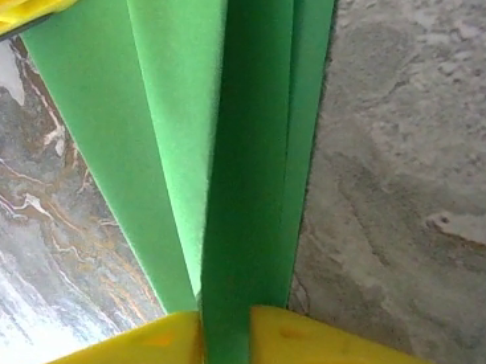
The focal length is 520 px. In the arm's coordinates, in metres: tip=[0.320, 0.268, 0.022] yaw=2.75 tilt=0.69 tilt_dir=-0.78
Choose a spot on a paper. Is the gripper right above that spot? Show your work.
Paper: at (194, 85)
Where the gripper would land: (227, 333)
Gap right in the image ≈ -0.003 m
Gap up in the image ≈ 0.045 m
Image right, in the arm's axes = (cos(yaw), sin(yaw)) = (cos(2.75), sin(2.75)) = (-0.924, 0.382)
Image up, in the arm's axes = (-sin(yaw), cos(yaw)) = (-0.382, -0.924)
Move = gap right * image right + gap up * image up = -0.003 * (-0.924, 0.382) + 0.045 * (-0.382, -0.924) = (-0.014, -0.043) m
Goal = tip + move = (0.320, 0.268) + (-0.014, -0.043) = (0.306, 0.225) m
Length of the move = sqrt((-0.014)^2 + (-0.043)^2) = 0.045 m
Lined up (within 0.02 m)? 0.045 >= 0.02, so no
